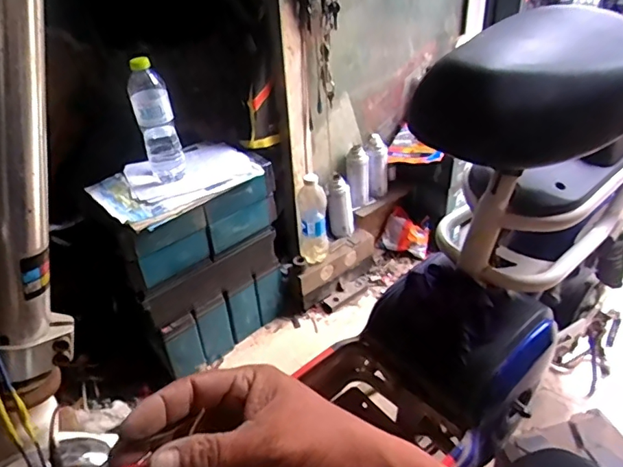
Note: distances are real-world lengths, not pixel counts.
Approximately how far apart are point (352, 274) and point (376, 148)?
1.082 feet

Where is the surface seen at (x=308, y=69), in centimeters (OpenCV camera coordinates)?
(-0.7, -34.4, 106.7)

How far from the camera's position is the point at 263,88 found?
41.37 inches

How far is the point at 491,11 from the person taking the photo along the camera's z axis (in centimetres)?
151.2

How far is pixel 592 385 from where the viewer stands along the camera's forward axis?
1050mm

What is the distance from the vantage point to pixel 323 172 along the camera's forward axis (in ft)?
4.060

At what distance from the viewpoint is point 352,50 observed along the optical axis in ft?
3.902

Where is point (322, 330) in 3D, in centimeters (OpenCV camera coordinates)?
(2.7, 23.3, 123.7)

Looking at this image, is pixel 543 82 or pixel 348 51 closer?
pixel 543 82

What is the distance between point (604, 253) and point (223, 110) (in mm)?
847

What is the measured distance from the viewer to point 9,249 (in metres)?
0.282

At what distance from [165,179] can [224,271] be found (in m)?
0.228

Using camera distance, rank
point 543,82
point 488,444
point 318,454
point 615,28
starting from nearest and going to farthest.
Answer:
1. point 318,454
2. point 543,82
3. point 615,28
4. point 488,444

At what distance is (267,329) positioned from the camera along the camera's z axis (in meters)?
1.248

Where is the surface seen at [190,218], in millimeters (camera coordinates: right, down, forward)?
(-226, -28, 956)

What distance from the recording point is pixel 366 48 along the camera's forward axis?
3.962ft

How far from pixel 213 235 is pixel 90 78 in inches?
17.10

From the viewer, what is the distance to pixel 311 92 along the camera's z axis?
3.598ft

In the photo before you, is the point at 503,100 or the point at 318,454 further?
the point at 503,100

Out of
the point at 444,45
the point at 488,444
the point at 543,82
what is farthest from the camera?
the point at 444,45

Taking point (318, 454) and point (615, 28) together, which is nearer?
point (318, 454)

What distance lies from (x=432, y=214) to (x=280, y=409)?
1.312 m

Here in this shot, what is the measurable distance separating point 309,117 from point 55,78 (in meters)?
0.536
